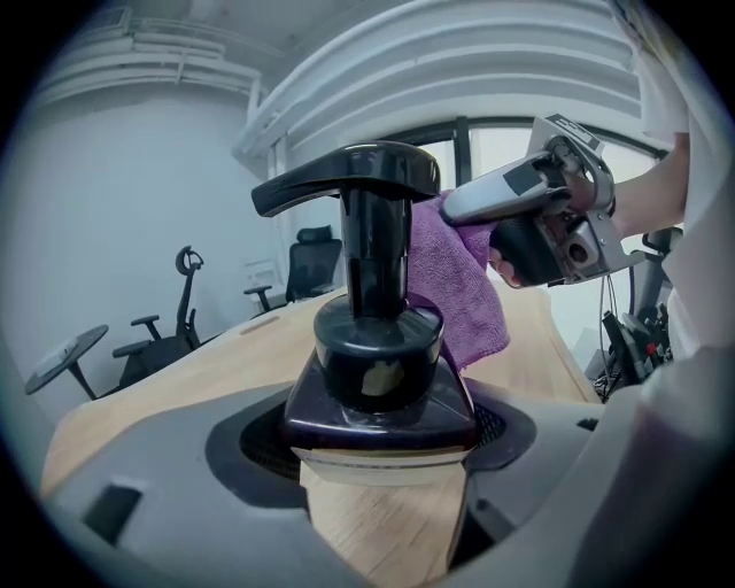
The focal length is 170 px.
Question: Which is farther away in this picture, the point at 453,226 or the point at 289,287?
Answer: the point at 289,287

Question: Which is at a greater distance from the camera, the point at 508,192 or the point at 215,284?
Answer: the point at 215,284

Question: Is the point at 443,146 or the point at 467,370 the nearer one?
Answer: the point at 467,370

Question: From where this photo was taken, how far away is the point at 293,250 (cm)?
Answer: approx. 146.9 cm

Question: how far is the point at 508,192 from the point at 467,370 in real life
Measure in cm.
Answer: approx. 25.2 cm

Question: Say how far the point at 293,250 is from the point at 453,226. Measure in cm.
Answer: approx. 160.6 cm

